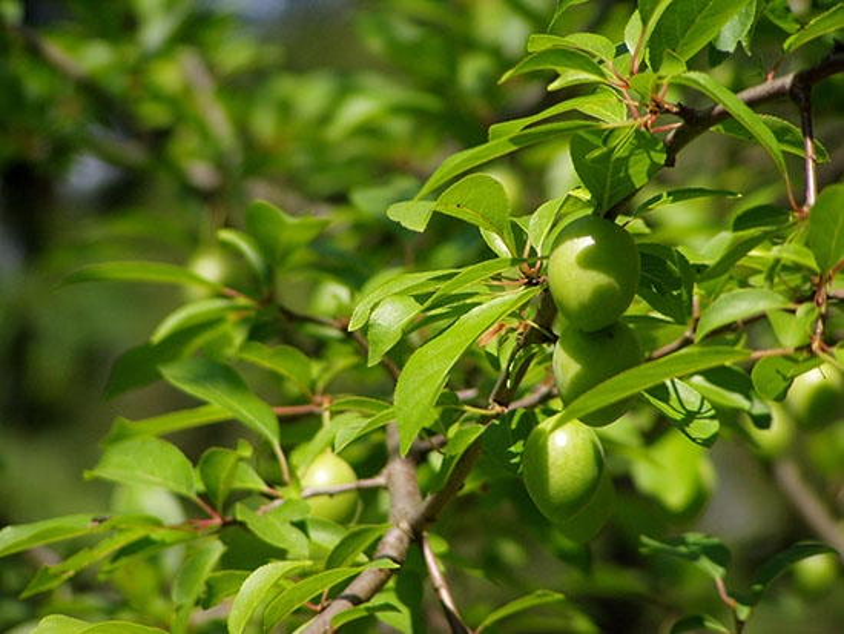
Work out how long the cluster of green fruit is. I need it in inches. No need to be exact. Answer in JSON. Answer: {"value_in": 4}
Give me the width of the green unripe plum at x=593, y=272, please. I need it in inches. No need to be exact. Answer in JSON. Answer: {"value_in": 1}
What is the longest measurement of the green leaf at x=651, y=376 in inches? No need to be exact. Answer in JSON. Answer: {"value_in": 2}
